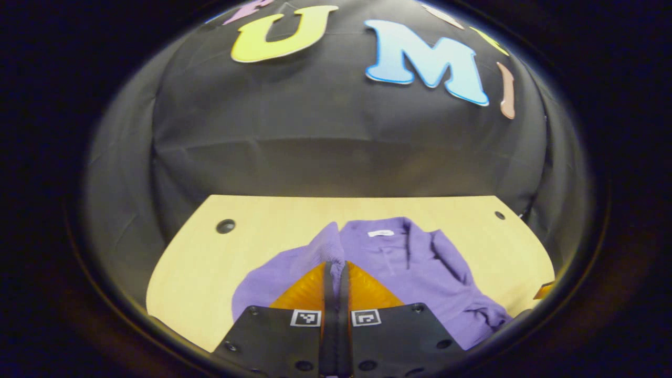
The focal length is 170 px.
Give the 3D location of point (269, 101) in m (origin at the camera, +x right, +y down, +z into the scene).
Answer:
(-0.148, -0.236, 0.302)

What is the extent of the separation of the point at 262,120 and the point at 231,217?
0.28 metres

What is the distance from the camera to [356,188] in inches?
18.05

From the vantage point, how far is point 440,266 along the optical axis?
0.754ft

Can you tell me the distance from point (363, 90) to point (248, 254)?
1.461ft

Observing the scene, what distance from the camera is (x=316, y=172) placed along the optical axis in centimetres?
42.2

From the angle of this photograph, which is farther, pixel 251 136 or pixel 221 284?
pixel 251 136

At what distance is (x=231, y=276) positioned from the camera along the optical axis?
0.22 m

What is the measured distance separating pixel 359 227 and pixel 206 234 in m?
0.35

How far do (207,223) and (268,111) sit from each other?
342mm

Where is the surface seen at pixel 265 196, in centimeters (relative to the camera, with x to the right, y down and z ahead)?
(-20.6, 1.0, 46.5)

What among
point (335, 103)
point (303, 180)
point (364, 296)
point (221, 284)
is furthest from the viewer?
point (303, 180)

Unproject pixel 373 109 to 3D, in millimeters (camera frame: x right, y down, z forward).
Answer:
(84, -212, 323)

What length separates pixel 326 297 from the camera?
0.08m

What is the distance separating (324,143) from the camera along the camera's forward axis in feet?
1.22

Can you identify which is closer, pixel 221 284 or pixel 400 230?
pixel 221 284

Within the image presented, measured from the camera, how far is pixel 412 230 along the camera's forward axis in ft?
0.98

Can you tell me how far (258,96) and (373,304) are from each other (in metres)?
0.45

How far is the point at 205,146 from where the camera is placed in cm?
37.2

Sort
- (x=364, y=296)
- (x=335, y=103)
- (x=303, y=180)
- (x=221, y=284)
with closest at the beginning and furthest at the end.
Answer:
(x=364, y=296) < (x=221, y=284) < (x=335, y=103) < (x=303, y=180)

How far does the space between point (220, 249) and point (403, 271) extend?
1.145 ft

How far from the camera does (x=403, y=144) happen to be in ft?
1.26
